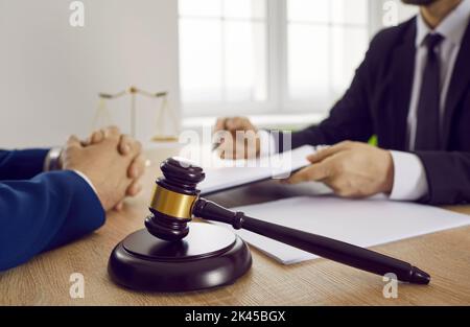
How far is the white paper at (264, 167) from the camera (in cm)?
87.3
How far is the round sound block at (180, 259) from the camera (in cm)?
44.7
